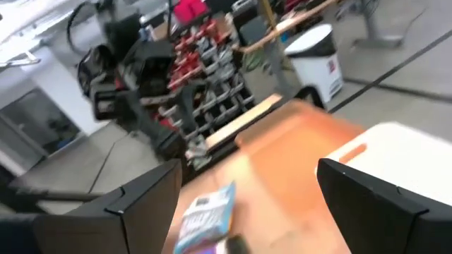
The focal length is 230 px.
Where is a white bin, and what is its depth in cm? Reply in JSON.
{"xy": [311, 53], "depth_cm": 193.6}
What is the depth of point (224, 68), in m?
2.223
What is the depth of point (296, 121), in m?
0.600
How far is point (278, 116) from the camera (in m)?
0.605
